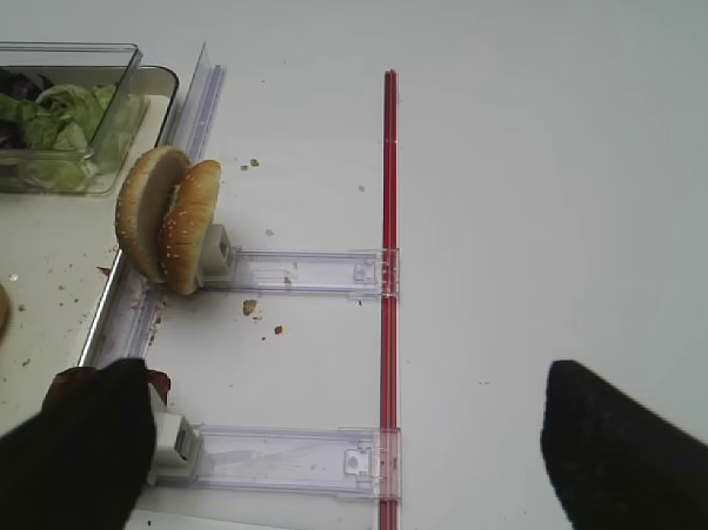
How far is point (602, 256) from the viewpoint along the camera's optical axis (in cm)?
39.8

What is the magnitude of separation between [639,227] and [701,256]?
0.043m

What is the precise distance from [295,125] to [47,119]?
0.639 ft

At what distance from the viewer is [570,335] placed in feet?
1.204

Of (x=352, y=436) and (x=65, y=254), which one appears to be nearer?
(x=352, y=436)

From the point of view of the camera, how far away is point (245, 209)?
1.414 ft

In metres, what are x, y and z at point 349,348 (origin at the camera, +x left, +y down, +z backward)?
(0.003, 0.053, -0.368)

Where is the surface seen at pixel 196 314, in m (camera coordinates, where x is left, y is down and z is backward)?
(0.104, 0.033, -0.382)

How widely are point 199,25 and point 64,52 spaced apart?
0.139m

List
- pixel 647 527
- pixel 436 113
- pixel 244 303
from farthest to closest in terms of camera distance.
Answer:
1. pixel 436 113
2. pixel 244 303
3. pixel 647 527

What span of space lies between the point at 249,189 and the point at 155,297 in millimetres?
109

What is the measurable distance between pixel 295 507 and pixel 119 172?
29.3cm

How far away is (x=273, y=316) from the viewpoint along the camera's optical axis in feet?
1.252

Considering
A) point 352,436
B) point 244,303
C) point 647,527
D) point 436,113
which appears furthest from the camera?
point 436,113

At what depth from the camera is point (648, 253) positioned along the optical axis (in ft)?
1.307

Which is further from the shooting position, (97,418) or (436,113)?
(436,113)

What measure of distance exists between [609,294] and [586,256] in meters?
0.031

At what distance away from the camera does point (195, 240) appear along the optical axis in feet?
1.094

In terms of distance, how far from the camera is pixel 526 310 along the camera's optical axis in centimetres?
37.7

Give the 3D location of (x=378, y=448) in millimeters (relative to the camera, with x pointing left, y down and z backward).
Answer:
(-14, 105, -333)

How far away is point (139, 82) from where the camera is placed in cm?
48.9

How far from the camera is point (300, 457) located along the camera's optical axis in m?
0.334

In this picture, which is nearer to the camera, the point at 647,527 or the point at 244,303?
the point at 647,527
